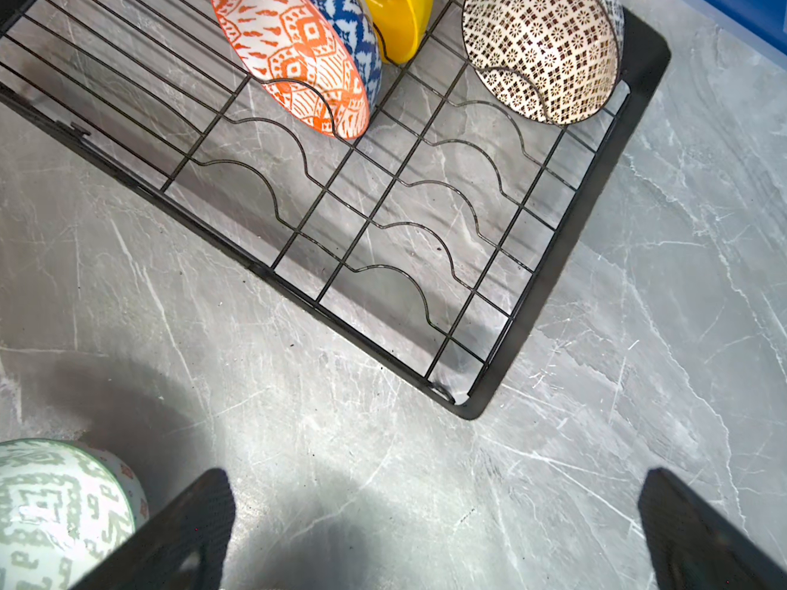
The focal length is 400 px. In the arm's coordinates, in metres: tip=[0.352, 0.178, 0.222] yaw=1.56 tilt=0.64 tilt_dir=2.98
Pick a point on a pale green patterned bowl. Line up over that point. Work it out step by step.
Pale green patterned bowl: pixel (37, 506)
Where the gripper would land: (408, 381)
Error right in the picture ≈ -0.237 m
Error up in the picture ≈ -0.068 m
Picture right, in the arm's axes = (cos(yaw), sin(yaw)) = (cos(1.56), sin(1.56)) = (0.011, 1.000)
Picture up, in the arm's axes = (-sin(yaw), cos(yaw)) = (-1.000, 0.011)
Move = error right × picture right + error up × picture up = -0.237 × (0.011, 1.000) + (-0.068) × (-1.000, 0.011) = (0.065, -0.238) m
Target = tip + move = (0.352, 0.178) + (0.065, -0.238) = (0.417, -0.060) m
Length of the move = √(0.065² + (-0.238)²) = 0.247 m
Lined up to begin with (within 0.02 m)? 0.247 ≥ 0.02, so no
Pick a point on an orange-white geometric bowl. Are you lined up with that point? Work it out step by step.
Orange-white geometric bowl: pixel (287, 43)
Where the gripper would land: (408, 381)
Error right in the picture ≈ -0.090 m
Error up in the picture ≈ 0.230 m
Picture right, in the arm's axes = (cos(yaw), sin(yaw)) = (cos(1.56), sin(1.56)) = (0.011, 1.000)
Picture up, in the arm's axes = (-sin(yaw), cos(yaw)) = (-1.000, 0.011)
Move = error right × picture right + error up × picture up = -0.090 × (0.011, 1.000) + 0.230 × (-1.000, 0.011) = (-0.231, -0.087) m
Target = tip + move = (0.352, 0.178) + (-0.231, -0.087) = (0.121, 0.091) m
Length of the move = √((-0.231)² + (-0.087)²) = 0.247 m
Lined up (within 0.02 m)? 0.247 ≥ 0.02, so no
